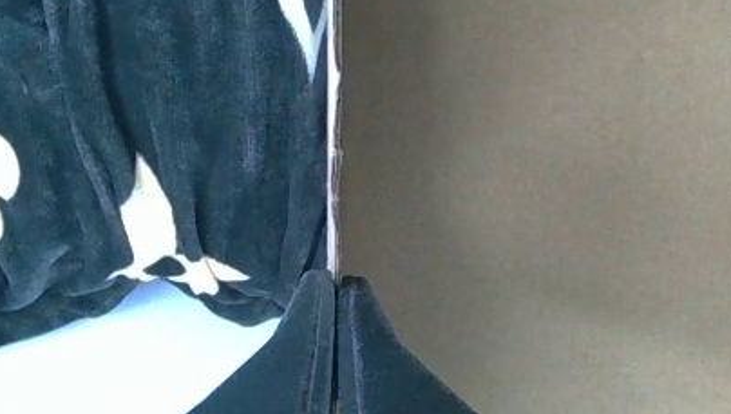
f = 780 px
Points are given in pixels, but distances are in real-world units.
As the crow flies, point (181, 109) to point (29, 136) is 10.3 centimetres.
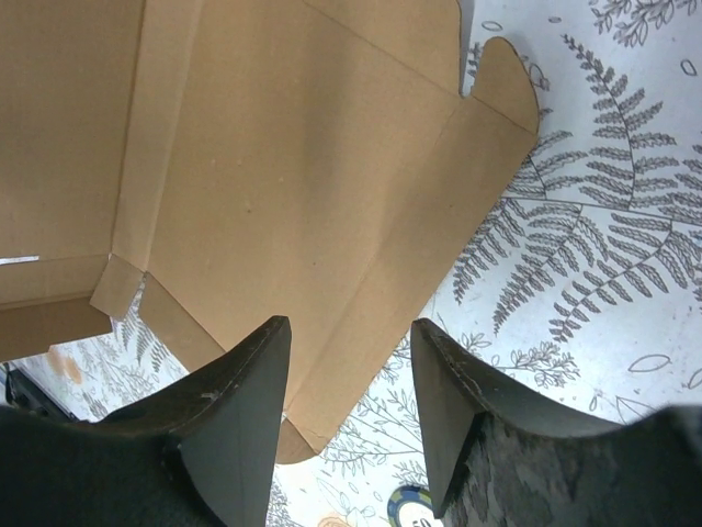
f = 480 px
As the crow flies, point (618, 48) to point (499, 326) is 9.8 centimetres.
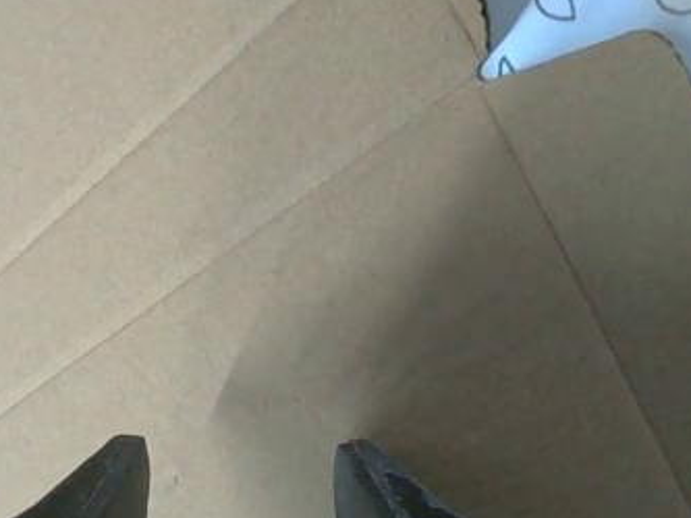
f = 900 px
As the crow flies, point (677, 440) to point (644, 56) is 5.1 centimetres.
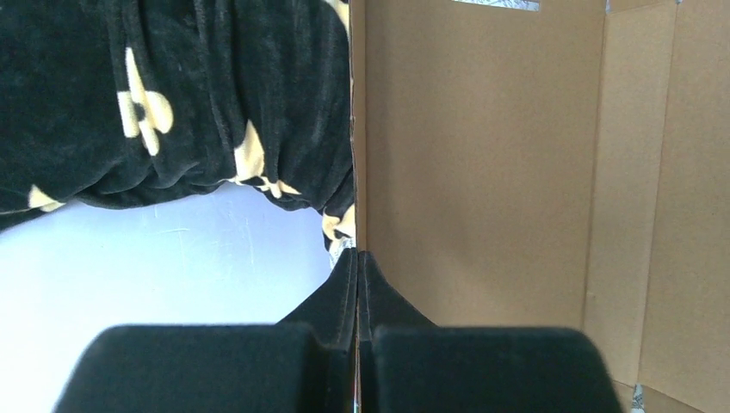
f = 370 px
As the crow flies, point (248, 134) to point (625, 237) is 34.1 centimetres.
